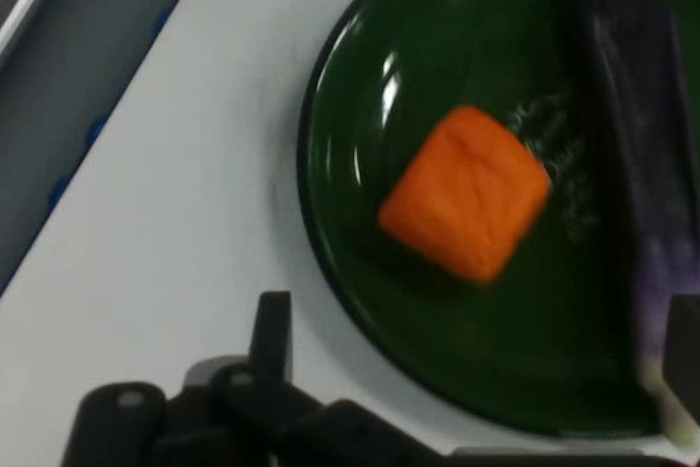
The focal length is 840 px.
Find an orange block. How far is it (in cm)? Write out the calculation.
Location: (469, 197)
Endpoints: (428, 258), (511, 134)
Apparent span = √((511 − 428)² + (258 − 134)²) = 149 px
Real span ≈ 5.7 cm
Distance = focal length × real span / apparent span = 840 × 5.7 / 149 = 32.1 cm
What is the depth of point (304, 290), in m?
0.348
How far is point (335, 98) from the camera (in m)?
0.351
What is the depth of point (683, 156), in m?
0.318
